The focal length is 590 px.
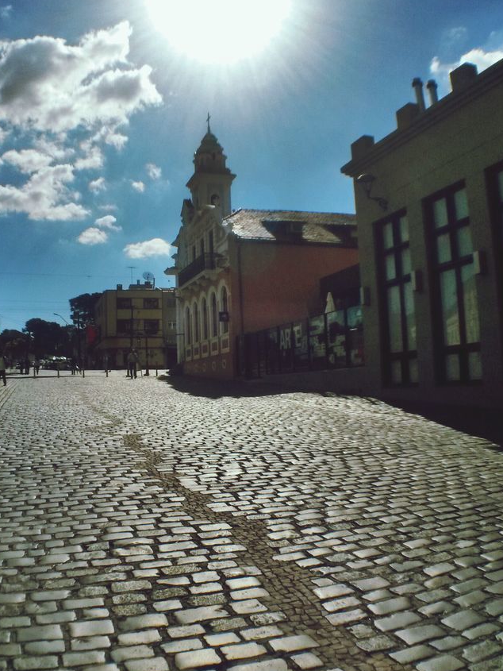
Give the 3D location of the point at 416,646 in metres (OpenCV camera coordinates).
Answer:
(0.73, 1.38, 2.71)

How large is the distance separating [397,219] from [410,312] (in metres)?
2.45

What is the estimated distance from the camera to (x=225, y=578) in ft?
11.3

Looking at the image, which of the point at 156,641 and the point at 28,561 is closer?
the point at 156,641

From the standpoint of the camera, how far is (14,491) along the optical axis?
17.7 feet

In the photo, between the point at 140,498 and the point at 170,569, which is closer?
the point at 170,569

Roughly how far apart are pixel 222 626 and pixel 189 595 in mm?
396

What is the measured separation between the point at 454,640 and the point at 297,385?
18111 millimetres

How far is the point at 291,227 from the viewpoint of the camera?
1221 inches

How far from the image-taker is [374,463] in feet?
22.0

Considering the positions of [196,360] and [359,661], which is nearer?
[359,661]

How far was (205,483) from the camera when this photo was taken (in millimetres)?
5646

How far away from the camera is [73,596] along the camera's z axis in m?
3.16

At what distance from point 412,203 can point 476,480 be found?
9872mm

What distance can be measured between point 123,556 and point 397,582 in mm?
1661

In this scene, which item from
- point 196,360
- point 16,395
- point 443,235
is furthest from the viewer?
point 196,360

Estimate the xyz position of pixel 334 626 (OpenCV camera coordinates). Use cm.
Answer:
(39, 139, 290)

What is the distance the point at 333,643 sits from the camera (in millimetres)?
2731

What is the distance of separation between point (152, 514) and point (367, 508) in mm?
1713

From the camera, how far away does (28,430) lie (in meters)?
9.55

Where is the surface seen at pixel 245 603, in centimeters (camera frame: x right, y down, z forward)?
(-4, 139, 312)

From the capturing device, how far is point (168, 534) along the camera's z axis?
4167mm

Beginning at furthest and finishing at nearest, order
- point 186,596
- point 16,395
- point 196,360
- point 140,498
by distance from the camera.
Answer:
1. point 196,360
2. point 16,395
3. point 140,498
4. point 186,596
